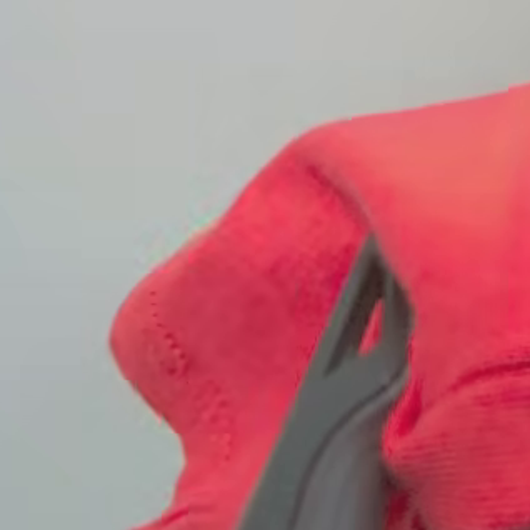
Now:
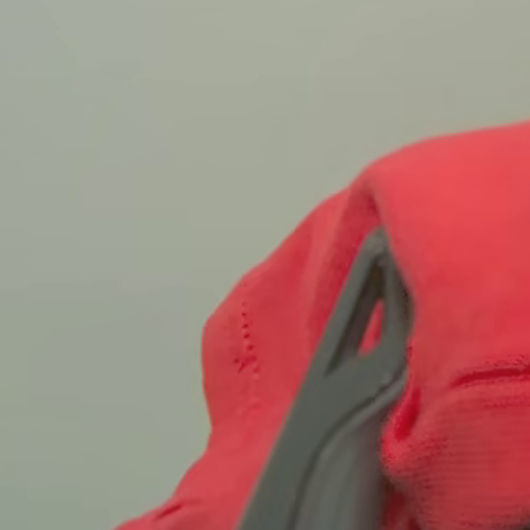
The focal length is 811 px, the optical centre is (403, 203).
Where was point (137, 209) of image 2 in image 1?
out of view
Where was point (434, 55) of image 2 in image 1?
out of view
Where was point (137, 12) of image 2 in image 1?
out of view
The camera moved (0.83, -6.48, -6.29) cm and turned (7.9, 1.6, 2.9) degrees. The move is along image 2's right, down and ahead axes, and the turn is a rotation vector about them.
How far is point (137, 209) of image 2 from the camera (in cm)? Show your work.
Same point in image 1: out of view, so can't triangulate
Depth ≈ 50.5 cm
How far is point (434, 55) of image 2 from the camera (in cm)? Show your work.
Same point in image 1: out of view, so can't triangulate
Depth ≈ 63.1 cm
